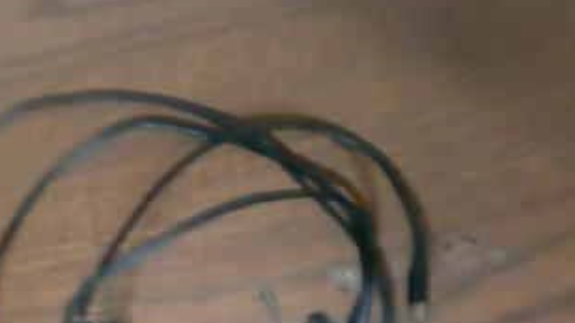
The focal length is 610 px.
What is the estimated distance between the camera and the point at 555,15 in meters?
0.33

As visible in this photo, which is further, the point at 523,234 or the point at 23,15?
the point at 23,15

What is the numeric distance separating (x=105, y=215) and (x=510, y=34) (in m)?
0.24

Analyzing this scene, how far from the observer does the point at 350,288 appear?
12.46 inches

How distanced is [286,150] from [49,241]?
0.496ft

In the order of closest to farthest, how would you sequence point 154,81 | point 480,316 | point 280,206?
1. point 480,316
2. point 280,206
3. point 154,81

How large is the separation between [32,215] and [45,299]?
0.05 m

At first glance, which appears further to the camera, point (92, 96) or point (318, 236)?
point (92, 96)

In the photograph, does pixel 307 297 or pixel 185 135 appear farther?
pixel 185 135

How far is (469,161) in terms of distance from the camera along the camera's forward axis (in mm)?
321

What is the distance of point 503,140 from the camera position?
0.32 m

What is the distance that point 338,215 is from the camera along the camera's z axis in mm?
324

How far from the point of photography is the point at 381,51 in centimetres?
33.7

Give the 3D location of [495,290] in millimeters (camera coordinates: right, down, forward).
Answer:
(97, 61, 307)

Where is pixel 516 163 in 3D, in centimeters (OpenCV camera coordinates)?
(10.9, 0.1, 31.7)

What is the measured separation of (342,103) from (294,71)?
3.3cm

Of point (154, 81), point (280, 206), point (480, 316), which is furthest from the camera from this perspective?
point (154, 81)

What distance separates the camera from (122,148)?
1.146 ft

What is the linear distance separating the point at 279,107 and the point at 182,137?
0.06m

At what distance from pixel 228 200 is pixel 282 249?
4.0 cm

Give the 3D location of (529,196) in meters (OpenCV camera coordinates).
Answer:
(0.114, 0.017, 0.313)

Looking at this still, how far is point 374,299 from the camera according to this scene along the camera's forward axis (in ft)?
1.03

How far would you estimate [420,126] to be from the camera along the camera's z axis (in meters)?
0.33
